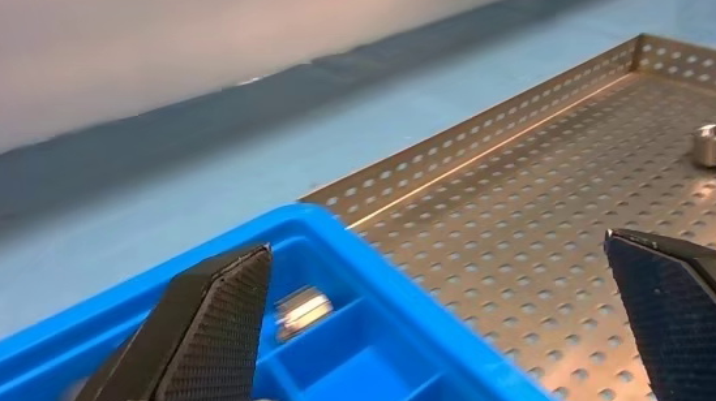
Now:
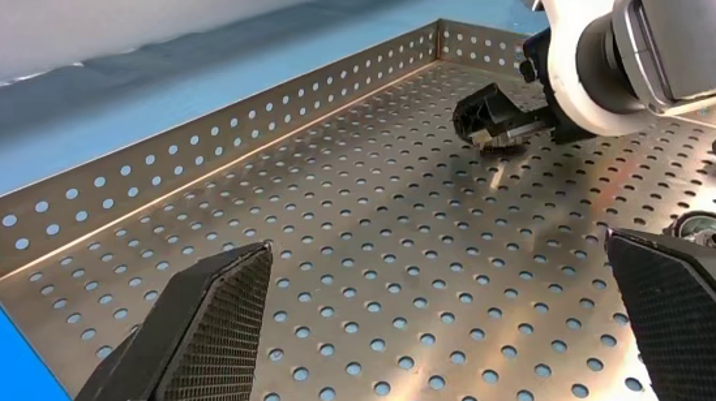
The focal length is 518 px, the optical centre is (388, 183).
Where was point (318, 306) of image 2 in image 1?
[576, 291]
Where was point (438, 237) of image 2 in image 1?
hidden
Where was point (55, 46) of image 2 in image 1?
[294, 47]
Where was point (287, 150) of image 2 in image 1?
[513, 153]
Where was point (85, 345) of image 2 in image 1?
hidden
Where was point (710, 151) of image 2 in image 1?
out of view
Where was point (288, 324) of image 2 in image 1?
[555, 303]
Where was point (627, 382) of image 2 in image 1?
out of view
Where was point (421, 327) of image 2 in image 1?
hidden
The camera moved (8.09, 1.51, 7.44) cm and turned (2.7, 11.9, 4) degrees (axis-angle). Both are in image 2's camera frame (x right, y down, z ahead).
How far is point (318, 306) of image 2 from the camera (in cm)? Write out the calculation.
Same point in image 1: (576, 291)
Lens distortion: small
Corrected for the turn = (576, 291) rotated by (-2.7, -11.9, -4) degrees = (470, 301)
Parallax in x = 470 - 318 = 152 px
Pixels from centre = 470 - 388 = 82 px
Depth = (focal length * move right - pixels from centre * move ahead) / parallax = (518 * 8.09 - 82 * 7.44) / 152 = (4190.62 - 610.08) / 152 = 3580.54 / 152 = 23.6 cm
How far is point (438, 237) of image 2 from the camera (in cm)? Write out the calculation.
Same point in image 1: hidden, so can't triangulate
Estimated depth ~ 27.2 cm
